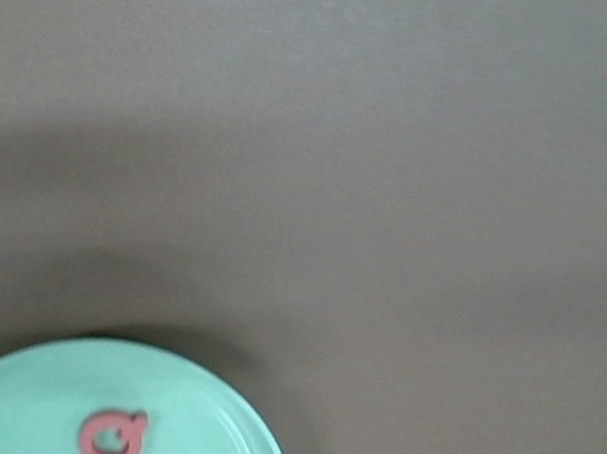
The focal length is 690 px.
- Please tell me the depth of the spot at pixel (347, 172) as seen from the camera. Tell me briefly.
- It's about 337mm away.
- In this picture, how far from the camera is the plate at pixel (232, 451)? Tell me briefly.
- Roughly 348mm from the viewpoint.
